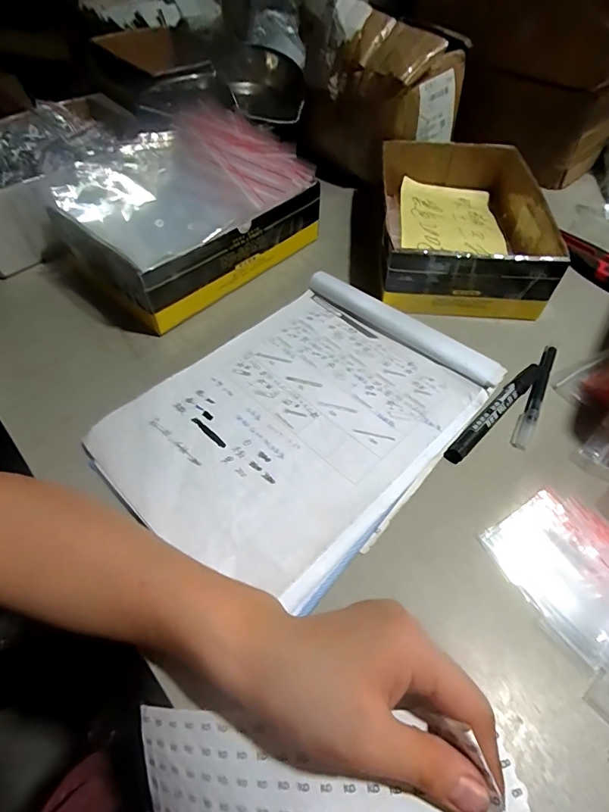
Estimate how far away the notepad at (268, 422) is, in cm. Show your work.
Edges: (385, 305), (180, 551)
Actual size across the view ≈ 27.8 cm
Size in the image = √((385 - 180)² + (551 - 305)²) = 320 px
Focal length ≈ 430 px
Distance = focal length · actual size / size in the image = 430 · 27.8 / 320 = 37.4 cm
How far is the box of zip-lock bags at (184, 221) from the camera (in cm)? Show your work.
Edges: (82, 272), (291, 148)
Actual size across the view ≈ 27.8 cm
Size in the image = √((291 - 82)² + (272 - 148)²) = 243 px
Distance = focal length · actual size / size in the image = 430 · 27.8 / 243 = 49.2 cm
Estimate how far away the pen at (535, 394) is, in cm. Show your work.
Edges: (554, 347), (517, 448)
Actual size across the view ≈ 10.1 cm
Size in the image = √((554 - 517)² + (448 - 347)²) = 108 px
Distance = focal length · actual size / size in the image = 430 · 10.1 / 108 = 40.2 cm
